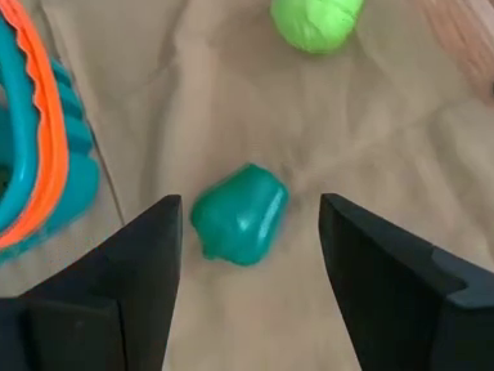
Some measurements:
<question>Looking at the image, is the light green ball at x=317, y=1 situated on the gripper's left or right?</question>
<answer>right</answer>
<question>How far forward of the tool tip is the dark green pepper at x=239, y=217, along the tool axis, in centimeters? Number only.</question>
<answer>9.2</answer>
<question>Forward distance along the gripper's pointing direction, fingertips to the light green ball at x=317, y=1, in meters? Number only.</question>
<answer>0.138</answer>
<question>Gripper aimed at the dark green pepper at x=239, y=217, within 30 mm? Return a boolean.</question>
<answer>False</answer>
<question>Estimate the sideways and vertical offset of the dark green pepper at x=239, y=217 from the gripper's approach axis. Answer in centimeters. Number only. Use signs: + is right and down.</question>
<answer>[0.2, 5.7]</answer>
